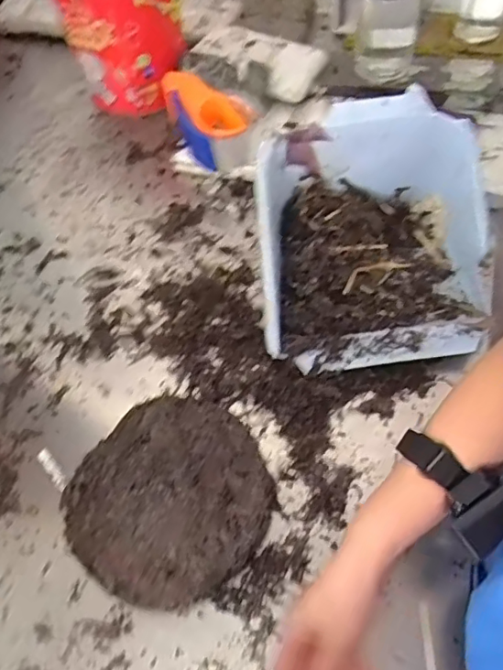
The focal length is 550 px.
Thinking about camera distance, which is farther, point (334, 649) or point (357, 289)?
point (357, 289)

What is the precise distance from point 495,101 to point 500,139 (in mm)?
97

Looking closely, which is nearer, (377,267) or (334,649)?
(334,649)

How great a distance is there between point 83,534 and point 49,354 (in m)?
0.23

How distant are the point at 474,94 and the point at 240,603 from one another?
0.76 m

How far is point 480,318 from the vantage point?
2.031 ft

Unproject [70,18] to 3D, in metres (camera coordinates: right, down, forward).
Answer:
(-0.251, -0.439, 0.795)

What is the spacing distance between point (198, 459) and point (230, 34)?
0.71 m

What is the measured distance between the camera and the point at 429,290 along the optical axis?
659mm

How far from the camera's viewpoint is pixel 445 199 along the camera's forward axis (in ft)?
2.37

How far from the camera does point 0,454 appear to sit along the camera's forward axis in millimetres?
594

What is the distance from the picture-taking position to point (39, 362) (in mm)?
653

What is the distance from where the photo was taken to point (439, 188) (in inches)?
28.07

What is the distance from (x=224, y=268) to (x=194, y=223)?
4.15 inches

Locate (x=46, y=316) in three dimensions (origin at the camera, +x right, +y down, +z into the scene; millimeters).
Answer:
(-255, -23, 699)

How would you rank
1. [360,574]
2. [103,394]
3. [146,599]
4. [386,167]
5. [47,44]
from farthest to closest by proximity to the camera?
[47,44]
[386,167]
[103,394]
[146,599]
[360,574]

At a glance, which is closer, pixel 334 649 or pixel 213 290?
pixel 334 649

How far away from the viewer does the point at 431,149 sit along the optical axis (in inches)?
26.16

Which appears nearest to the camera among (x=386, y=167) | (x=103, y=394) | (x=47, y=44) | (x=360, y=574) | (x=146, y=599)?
(x=360, y=574)

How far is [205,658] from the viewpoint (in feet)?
1.54

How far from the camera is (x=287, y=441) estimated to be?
56.8cm

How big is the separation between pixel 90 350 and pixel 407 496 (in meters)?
0.40

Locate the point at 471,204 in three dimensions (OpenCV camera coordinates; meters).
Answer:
(0.288, -0.171, 0.721)
